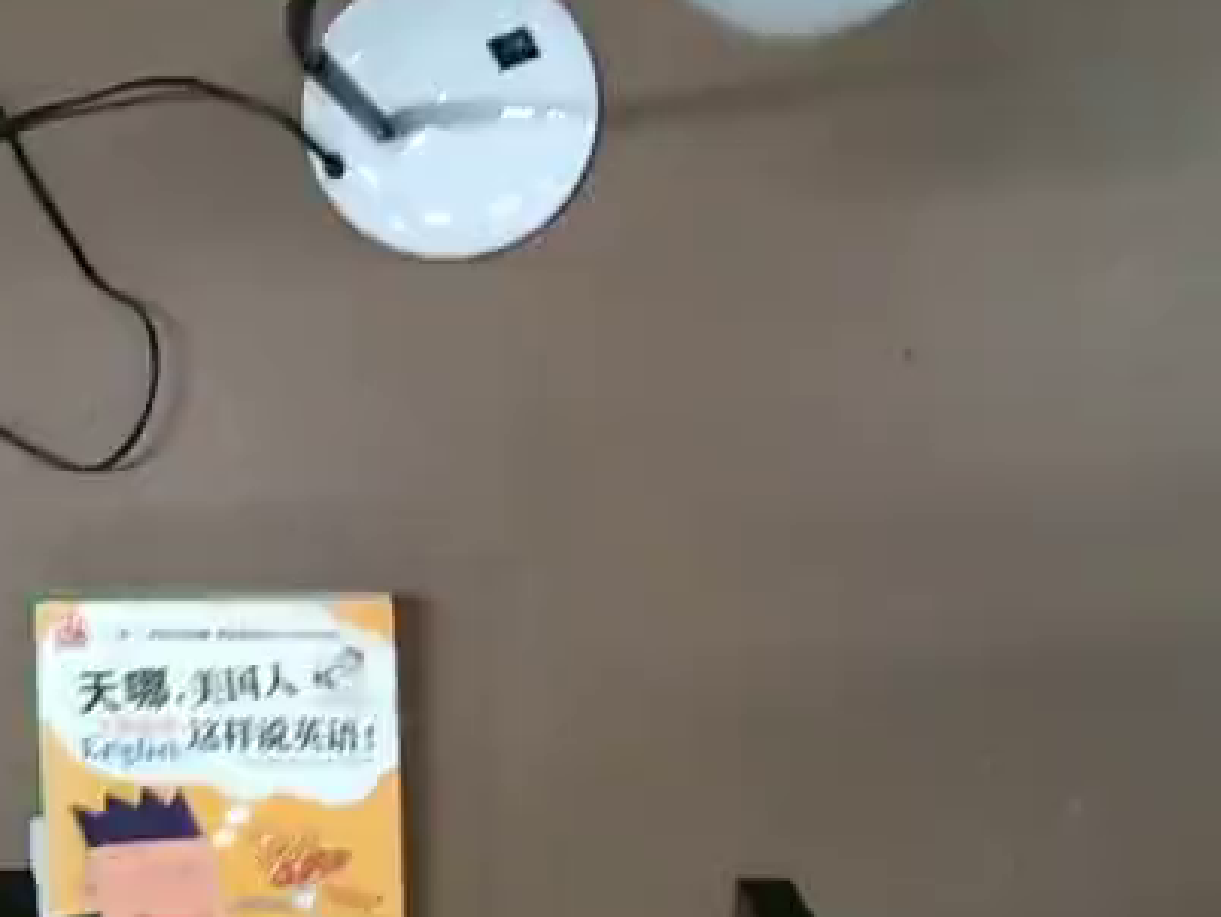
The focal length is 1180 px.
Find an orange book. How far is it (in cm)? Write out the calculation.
Location: (214, 833)
Edge pixels: (34, 844), (402, 844)
Size in pixels = 402 - 34 = 368 px
Actual size ≈ 18.3 cm
Distance from the camera = focal length × actual size / size in pixels = 1180 × 18.3 / 368 = 58.7 cm
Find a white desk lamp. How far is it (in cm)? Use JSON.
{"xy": [451, 150], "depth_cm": 55.8}
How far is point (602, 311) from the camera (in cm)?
56.3
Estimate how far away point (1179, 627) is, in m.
0.54
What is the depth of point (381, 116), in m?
0.54
